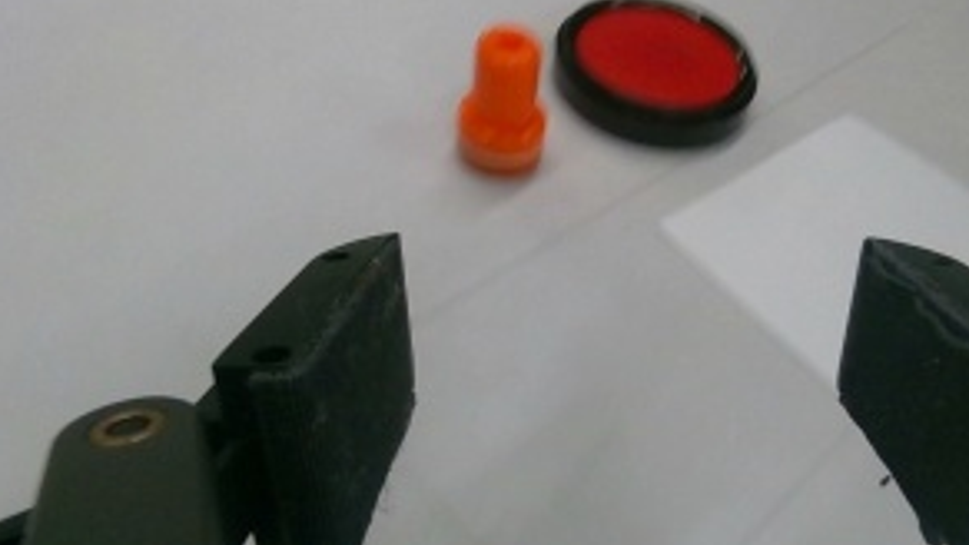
Q1. wondering how long the stamp seen at 502,101 is
Use cm. Spell it out.
A1. four centimetres

Q2. Judging by the image, how wide do you think the stamp seen at 502,101 is? Use cm. Spell it out.
A2. two centimetres

